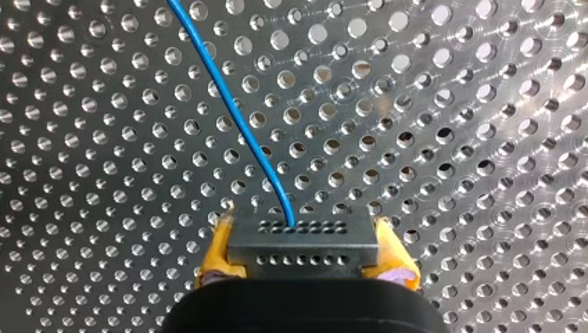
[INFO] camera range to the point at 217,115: 23.9 centimeters
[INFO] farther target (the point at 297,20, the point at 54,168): the point at 54,168
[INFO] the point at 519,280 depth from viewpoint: 25.0 centimeters
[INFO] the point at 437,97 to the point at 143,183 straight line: 18.2 centimeters
